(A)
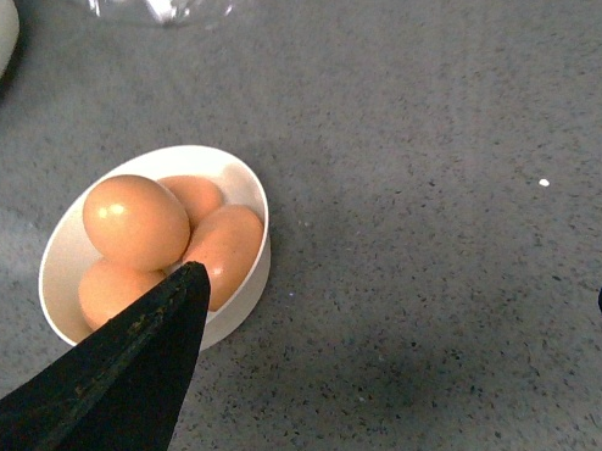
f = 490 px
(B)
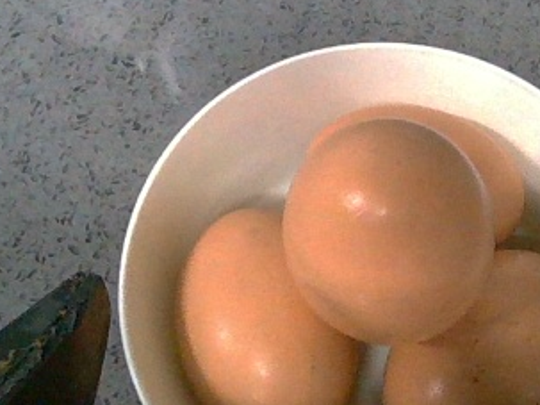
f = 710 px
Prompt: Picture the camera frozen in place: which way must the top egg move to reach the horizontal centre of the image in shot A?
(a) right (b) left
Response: a

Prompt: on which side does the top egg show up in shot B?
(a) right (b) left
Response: a

